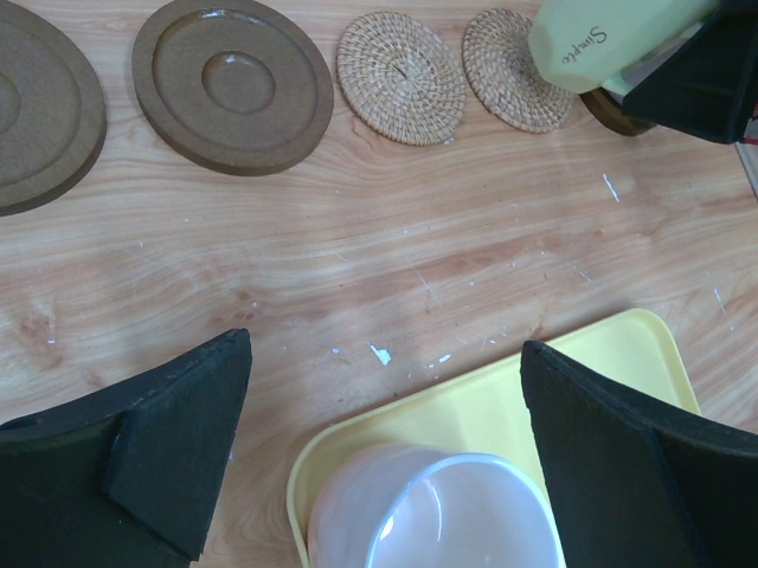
How far would the fingers have to move in a straight line to touch the yellow rectangular tray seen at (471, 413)?
15.4 cm.

Lateral shift needed to align the end effector with the tan woven coaster seen at (400, 76)?
Right: 0.5 cm.

Looking at the image, is the translucent pink plastic mug situated on the gripper's left or right?
Right.

How much more must the gripper move forward for its fingers to be level with the tan woven coaster seen at (400, 76)?
23.0 cm.

